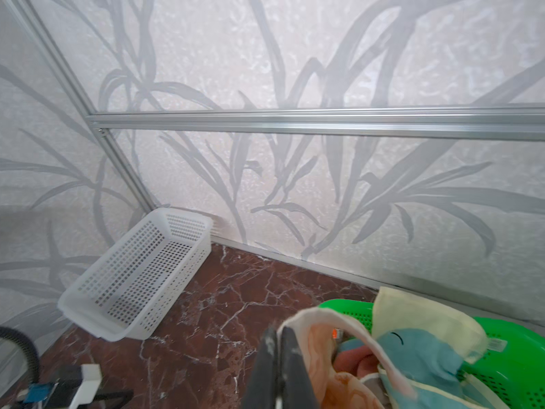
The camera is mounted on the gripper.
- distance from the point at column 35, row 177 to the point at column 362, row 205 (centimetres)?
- 80.6 centimetres
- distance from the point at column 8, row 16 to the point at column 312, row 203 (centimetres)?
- 78.4 centimetres
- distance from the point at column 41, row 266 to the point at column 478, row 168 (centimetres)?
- 100.1 centimetres
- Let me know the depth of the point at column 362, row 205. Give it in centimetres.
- 47.3 centimetres
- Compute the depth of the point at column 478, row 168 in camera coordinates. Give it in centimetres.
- 34.1 centimetres
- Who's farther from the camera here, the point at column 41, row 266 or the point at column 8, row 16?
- the point at column 41, row 266
